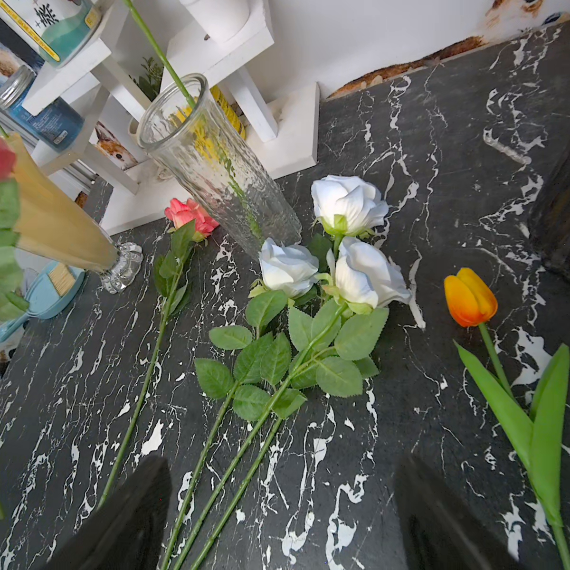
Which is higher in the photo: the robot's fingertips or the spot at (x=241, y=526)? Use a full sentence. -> In the photo, the robot's fingertips appear higher than the spot at (x=241, y=526).
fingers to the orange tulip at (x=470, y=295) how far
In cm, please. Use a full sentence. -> From the fingertips, the distance to the orange tulip at (x=470, y=295) comes to 22.4 cm.
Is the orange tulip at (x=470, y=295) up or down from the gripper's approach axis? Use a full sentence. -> For pointing at the orange tulip at (x=470, y=295), the required vertical shift in the gripper's frame is down.
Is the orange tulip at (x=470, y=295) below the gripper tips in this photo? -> No.
